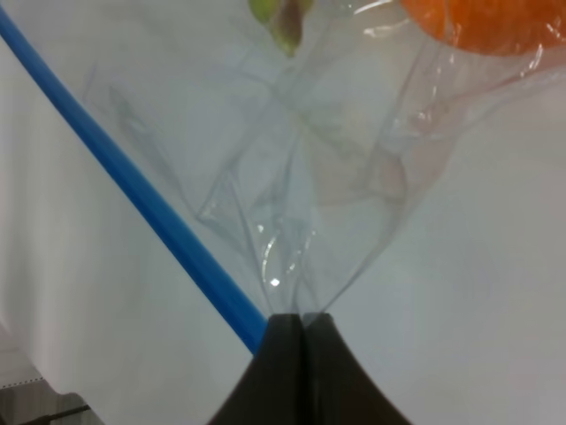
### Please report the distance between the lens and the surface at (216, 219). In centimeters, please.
roughly 34.7 cm

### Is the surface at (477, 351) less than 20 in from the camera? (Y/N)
Y

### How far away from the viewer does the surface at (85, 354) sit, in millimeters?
roughly 446 mm

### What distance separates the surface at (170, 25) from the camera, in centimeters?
roughly 37.9 cm

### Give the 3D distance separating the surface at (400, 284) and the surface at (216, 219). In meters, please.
roughly 0.140 m

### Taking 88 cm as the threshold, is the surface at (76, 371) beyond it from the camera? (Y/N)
N

